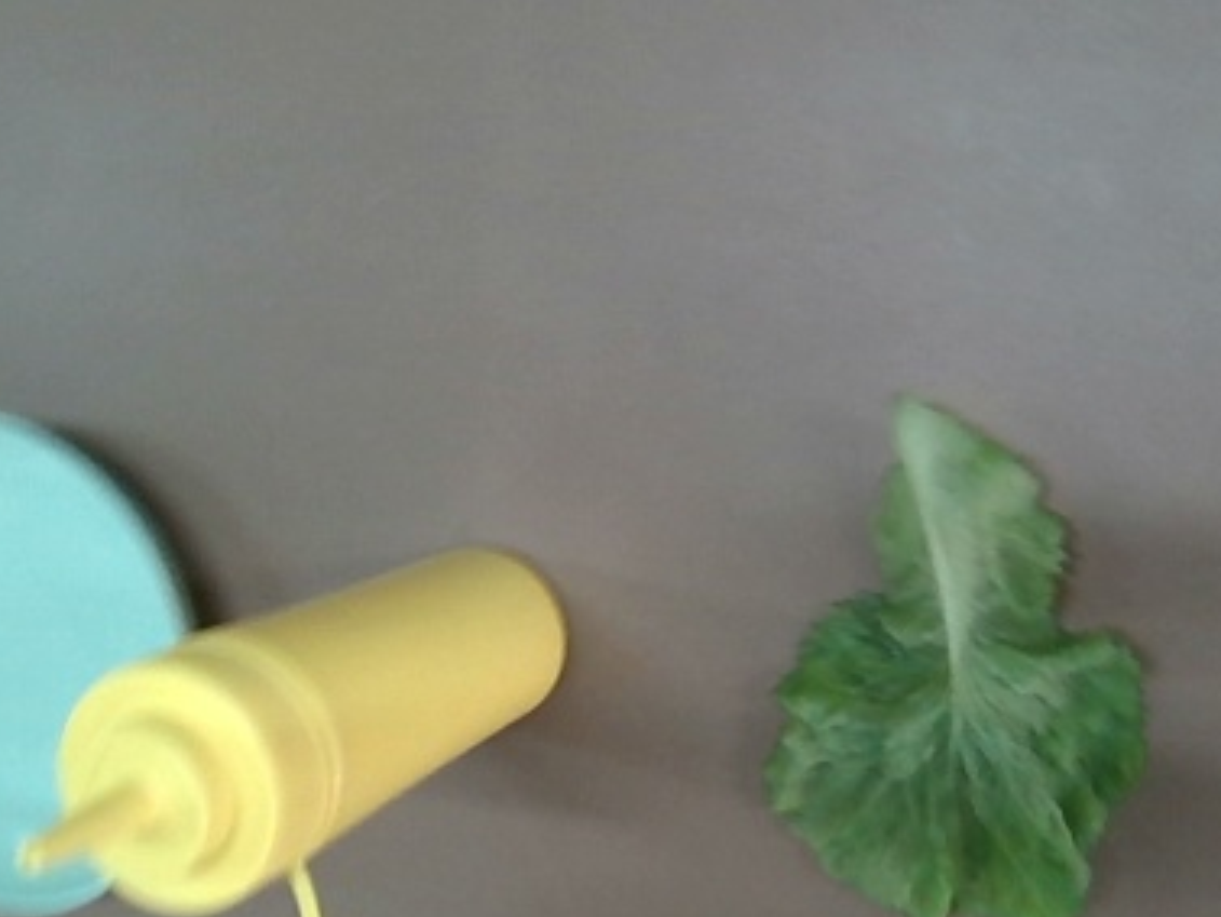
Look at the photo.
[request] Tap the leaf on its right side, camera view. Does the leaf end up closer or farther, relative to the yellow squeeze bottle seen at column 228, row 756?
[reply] Closer
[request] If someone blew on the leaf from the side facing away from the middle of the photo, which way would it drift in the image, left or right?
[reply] Left
